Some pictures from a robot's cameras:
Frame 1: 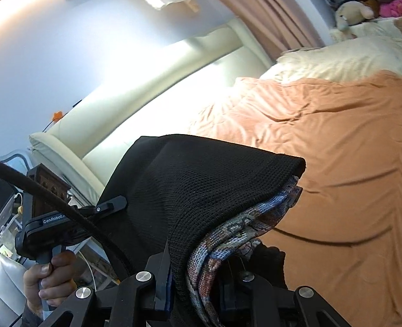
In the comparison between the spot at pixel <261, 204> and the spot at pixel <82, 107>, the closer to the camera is the spot at pixel <261, 204>.
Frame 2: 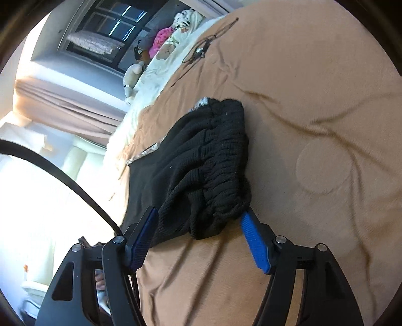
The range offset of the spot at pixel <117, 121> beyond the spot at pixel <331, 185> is 118.6 centimetres.
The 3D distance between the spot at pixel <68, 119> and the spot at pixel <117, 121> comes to 55.5 centimetres.
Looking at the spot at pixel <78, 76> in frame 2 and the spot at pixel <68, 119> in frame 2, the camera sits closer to the spot at pixel <78, 76> in frame 2.
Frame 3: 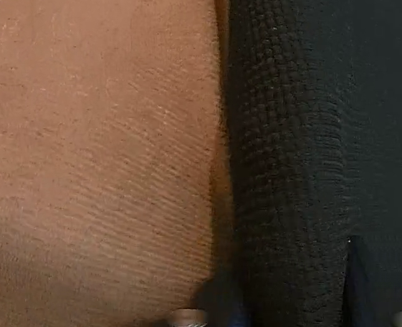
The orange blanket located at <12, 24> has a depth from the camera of 8.4 centimetres.
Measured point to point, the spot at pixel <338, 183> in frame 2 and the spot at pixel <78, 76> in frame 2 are 172.4 centimetres apart.
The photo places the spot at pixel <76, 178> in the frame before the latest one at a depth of 120.0 centimetres.
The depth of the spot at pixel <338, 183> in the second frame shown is 9.2 centimetres.
